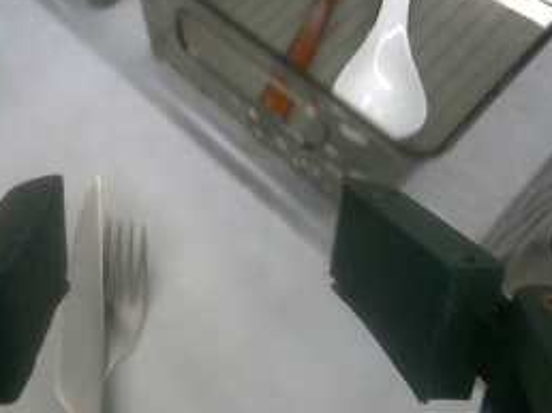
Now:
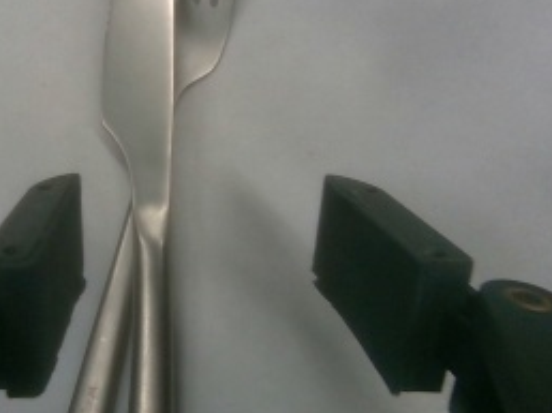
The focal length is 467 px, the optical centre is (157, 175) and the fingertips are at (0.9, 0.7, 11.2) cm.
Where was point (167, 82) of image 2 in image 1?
[99, 353]
